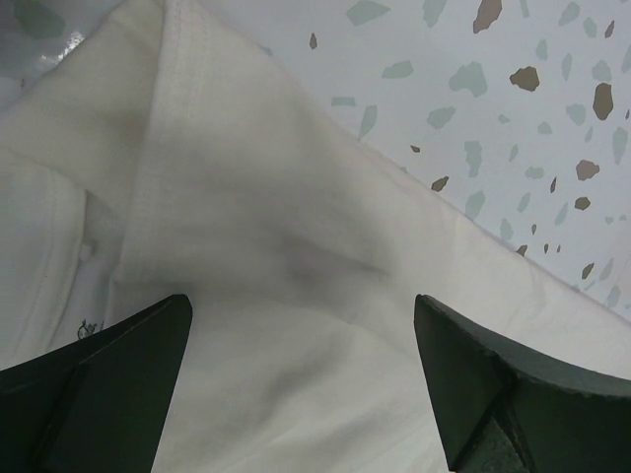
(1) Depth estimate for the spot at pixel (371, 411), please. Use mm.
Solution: 209 mm
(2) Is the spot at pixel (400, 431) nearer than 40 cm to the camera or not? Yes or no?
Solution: yes
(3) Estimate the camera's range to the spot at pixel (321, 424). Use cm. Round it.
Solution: 20 cm
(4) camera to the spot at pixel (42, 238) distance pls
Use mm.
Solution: 130 mm
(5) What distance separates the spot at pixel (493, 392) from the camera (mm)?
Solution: 82 mm
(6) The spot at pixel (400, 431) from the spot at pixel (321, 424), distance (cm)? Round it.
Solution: 6 cm
